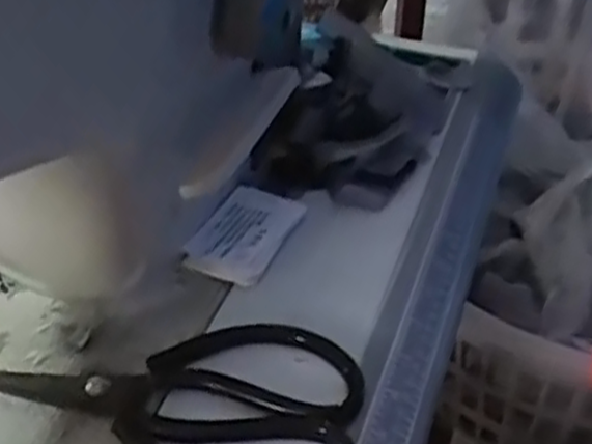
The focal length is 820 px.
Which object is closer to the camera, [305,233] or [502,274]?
[305,233]

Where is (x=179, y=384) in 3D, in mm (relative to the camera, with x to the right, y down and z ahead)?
(-54, 76, 383)

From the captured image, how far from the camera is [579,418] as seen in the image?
0.648 meters

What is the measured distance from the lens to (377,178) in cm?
51.0

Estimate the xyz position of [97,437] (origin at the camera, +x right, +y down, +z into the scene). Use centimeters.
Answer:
(-8.9, 9.7, 36.7)

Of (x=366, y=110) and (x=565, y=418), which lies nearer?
(x=366, y=110)

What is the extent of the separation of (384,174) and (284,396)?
0.183 meters

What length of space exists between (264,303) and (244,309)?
0.040 feet

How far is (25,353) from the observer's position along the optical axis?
40.2 cm

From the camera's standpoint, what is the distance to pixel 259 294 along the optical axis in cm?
44.0

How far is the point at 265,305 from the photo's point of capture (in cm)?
43.3

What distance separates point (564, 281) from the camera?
0.676 metres

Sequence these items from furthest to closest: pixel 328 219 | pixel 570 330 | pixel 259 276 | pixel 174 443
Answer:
pixel 570 330 > pixel 328 219 > pixel 259 276 > pixel 174 443

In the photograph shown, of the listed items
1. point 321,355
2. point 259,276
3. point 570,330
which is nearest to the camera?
point 321,355

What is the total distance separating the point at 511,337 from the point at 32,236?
347 millimetres

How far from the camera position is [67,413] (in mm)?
376

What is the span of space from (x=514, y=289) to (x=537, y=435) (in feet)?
0.409

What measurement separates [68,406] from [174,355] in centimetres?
5.5

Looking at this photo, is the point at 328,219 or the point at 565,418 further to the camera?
the point at 565,418

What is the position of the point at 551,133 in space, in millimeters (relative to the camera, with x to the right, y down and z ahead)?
(222, -77, 724)

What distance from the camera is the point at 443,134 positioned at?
56.3cm

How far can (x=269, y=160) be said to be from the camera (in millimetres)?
509

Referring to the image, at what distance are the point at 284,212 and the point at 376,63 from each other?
157 mm
